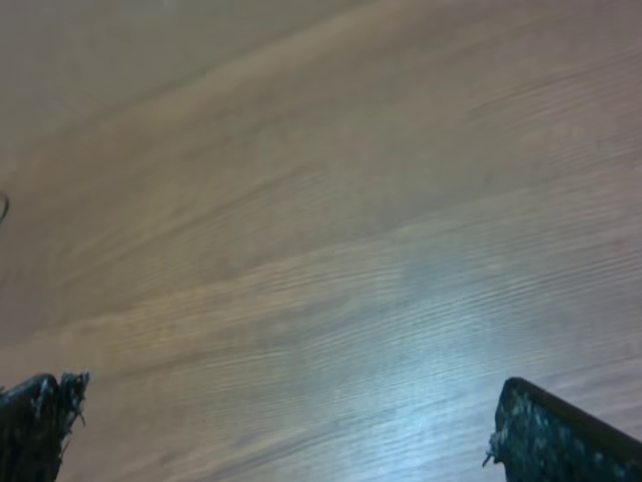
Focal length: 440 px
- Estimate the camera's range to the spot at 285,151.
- 52.9cm
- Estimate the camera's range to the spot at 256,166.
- 53.2cm
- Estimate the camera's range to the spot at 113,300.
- 49.8cm
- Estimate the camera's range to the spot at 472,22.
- 53.7cm
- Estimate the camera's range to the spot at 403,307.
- 39.3cm
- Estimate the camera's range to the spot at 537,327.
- 35.3cm
